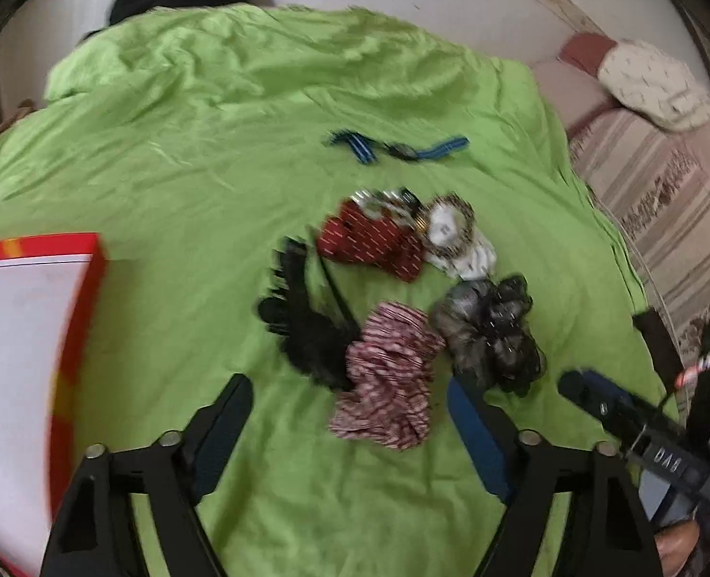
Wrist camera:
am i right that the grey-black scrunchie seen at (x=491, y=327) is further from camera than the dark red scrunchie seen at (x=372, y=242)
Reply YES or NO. NO
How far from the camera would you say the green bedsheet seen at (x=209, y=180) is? 25.3 centimetres
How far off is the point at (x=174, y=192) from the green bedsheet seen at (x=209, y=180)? 3.8 centimetres
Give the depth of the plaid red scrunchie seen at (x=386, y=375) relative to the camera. 14.0 centimetres
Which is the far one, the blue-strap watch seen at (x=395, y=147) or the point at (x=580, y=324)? the blue-strap watch seen at (x=395, y=147)
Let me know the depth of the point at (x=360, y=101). 39.5 centimetres
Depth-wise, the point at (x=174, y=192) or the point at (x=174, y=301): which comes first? the point at (x=174, y=301)
